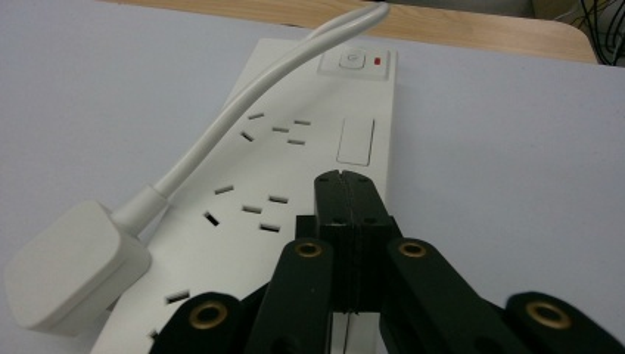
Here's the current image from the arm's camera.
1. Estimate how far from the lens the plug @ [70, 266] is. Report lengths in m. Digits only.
0.099
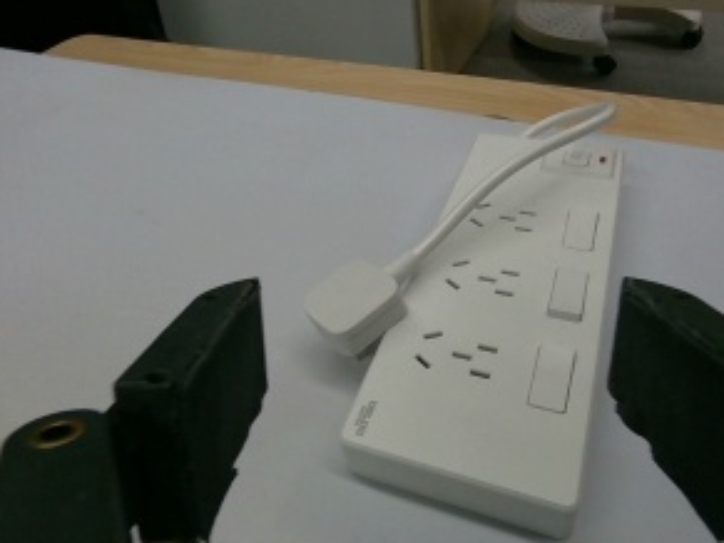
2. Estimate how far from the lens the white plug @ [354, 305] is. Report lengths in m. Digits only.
0.225
